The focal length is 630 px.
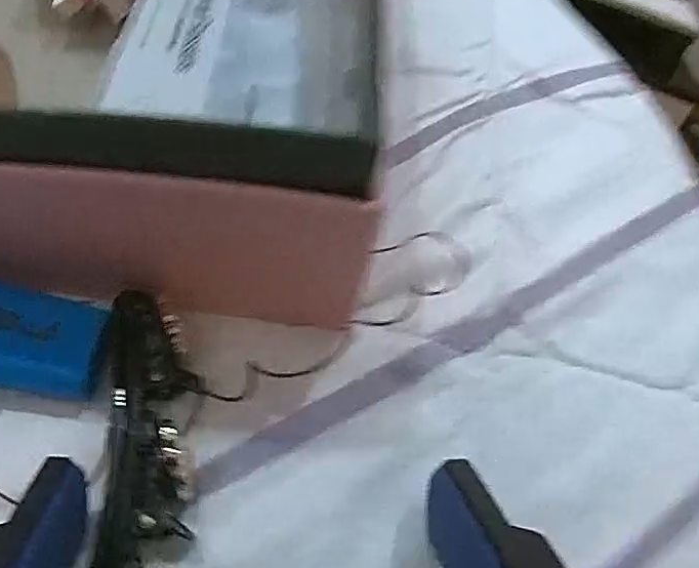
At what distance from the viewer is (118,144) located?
10.2 centimetres

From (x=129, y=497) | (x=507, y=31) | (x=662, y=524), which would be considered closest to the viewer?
(x=129, y=497)

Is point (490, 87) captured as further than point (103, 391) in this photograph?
Yes

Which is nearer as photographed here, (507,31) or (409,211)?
(409,211)

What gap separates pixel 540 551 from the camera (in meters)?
0.09

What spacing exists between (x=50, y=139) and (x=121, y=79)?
4.0 centimetres

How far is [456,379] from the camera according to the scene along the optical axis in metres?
0.14

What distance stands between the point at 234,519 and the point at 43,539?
4.5 centimetres

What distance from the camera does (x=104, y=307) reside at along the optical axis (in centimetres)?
14.0

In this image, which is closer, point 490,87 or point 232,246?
point 232,246

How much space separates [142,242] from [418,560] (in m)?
0.09

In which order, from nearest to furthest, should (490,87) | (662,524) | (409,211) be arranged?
(662,524)
(409,211)
(490,87)

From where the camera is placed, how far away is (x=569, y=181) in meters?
0.18

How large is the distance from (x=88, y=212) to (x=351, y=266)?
53 millimetres

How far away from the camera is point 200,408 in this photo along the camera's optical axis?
0.13 m

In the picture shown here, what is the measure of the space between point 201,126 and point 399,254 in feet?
0.24

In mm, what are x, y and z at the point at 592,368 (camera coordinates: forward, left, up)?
(151, -62, -21)

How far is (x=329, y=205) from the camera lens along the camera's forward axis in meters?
0.11

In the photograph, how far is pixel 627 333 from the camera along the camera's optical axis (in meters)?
0.16

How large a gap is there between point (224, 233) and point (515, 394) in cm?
7.7

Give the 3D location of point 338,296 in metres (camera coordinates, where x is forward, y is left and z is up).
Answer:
(0.134, 0.002, -0.003)

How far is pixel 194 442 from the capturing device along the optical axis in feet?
0.42

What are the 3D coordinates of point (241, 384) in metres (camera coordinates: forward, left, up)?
(0.136, 0.023, -0.022)
